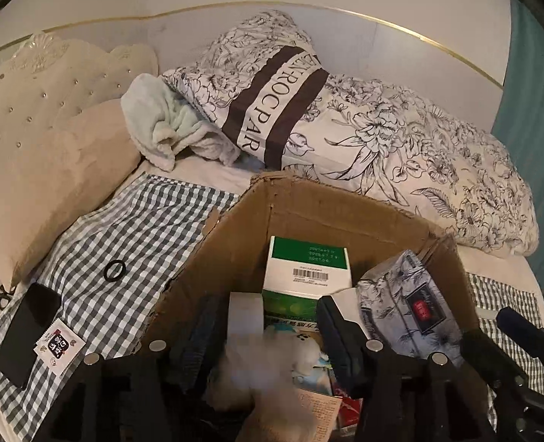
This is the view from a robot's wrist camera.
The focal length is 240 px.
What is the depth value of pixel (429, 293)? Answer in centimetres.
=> 15.9 cm
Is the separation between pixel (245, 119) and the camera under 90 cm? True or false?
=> true
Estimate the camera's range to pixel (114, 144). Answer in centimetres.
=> 42.7 cm
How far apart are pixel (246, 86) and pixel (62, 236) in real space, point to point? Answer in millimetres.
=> 441 mm
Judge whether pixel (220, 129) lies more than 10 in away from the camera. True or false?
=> true
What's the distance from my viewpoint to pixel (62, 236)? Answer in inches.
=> 11.0 in
